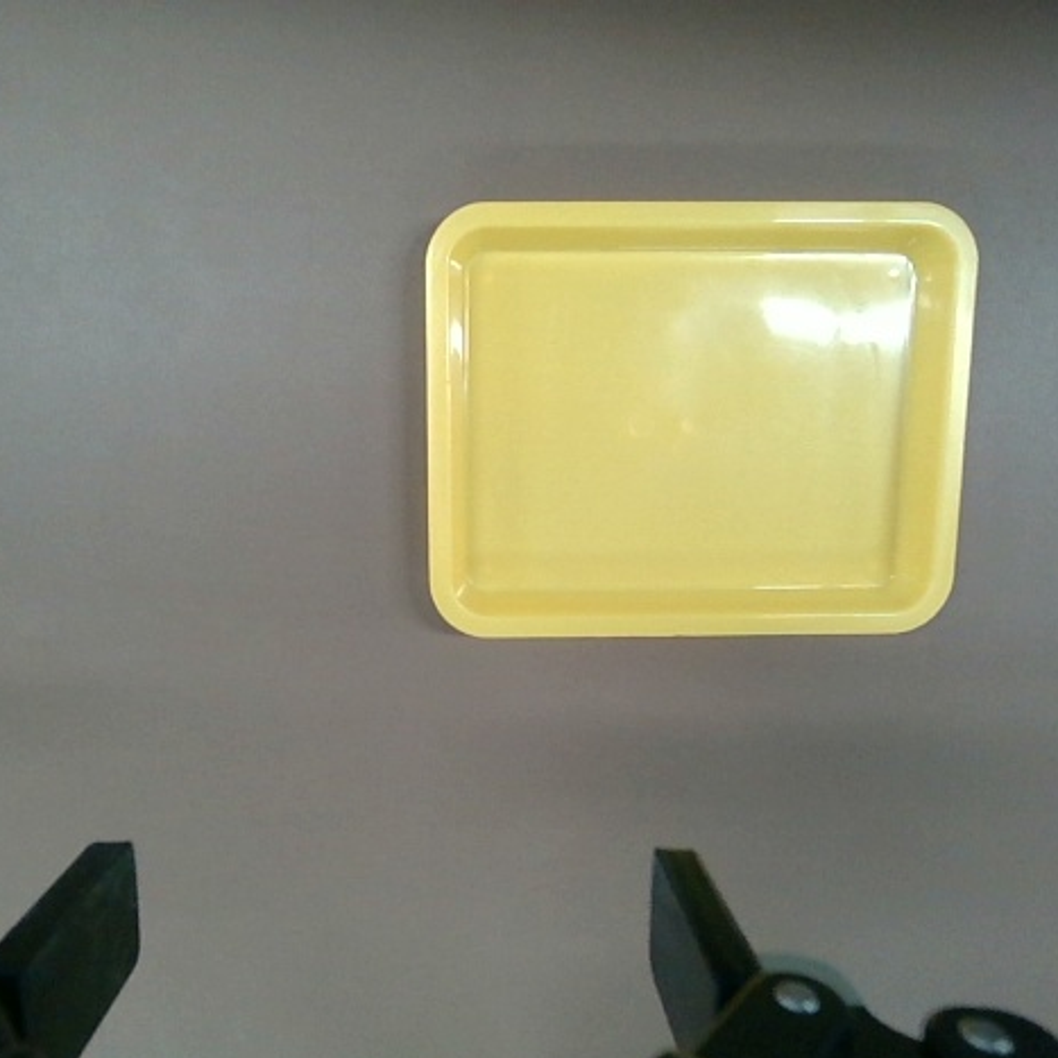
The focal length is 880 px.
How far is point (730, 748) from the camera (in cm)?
59.5
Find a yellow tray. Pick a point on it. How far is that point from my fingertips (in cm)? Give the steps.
Where the fingertips would meet: at (403, 866), depth ≈ 16.4 cm
Yellow tray: at (694, 406), depth ≈ 56.2 cm
Forward = object depth - fingertip depth = 56.2 - 16.4 = 39.8 cm
Right of the fingertips ≈ 16.0 cm
Down from the fingertips ≈ -15.0 cm
Total distance = sqrt(forward^2 + right^2 + down^2) = sqrt(39.8^2 + 16.0^2 + (-15.0)^2) = 45.4 cm
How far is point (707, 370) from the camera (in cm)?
55.8
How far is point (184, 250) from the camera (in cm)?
54.5
